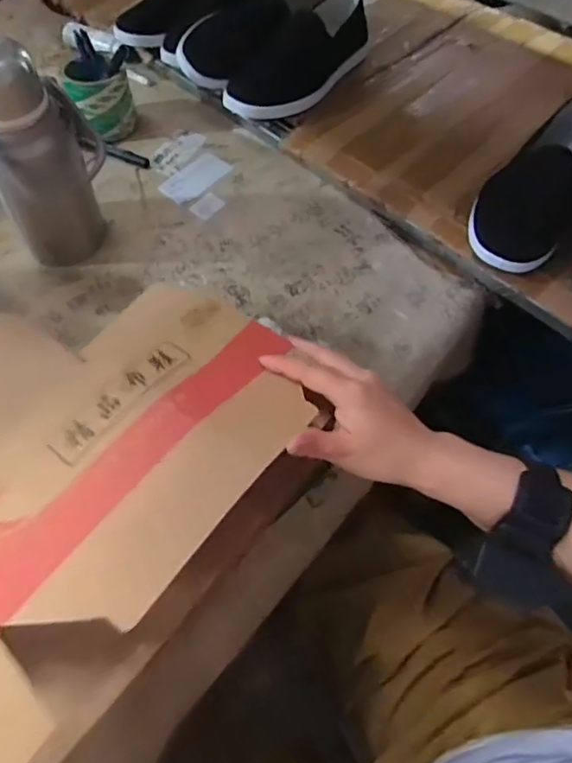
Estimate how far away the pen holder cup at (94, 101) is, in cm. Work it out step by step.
Opposite edges: (73, 60), (129, 136)
True size ≈ 13.1 cm
Apparent size = √((129 - 73)² + (136 - 60)²) = 94 px
Focal length ≈ 540 px
Depth = focal length · true size / apparent size = 540 · 13.1 / 94 = 75.3 cm
